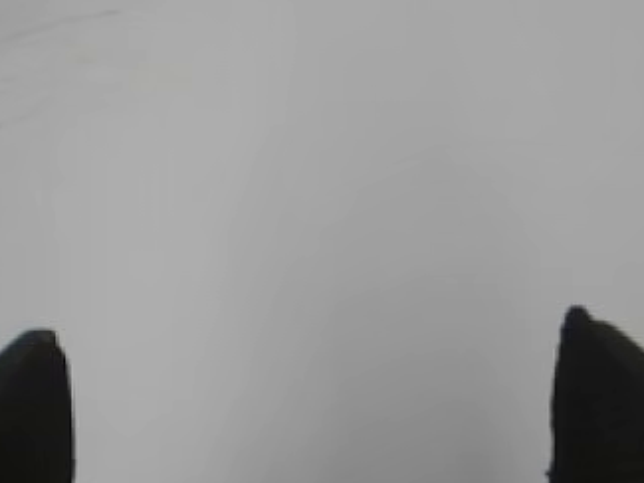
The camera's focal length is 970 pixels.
lens-to-spot at pixel (520, 345) distance	364 mm
the spot at pixel (345, 371) depth	356 mm
camera depth of the spot at pixel (575, 204)	398 mm
dist the spot at pixel (575, 204) to the spot at pixel (520, 345)	70 mm
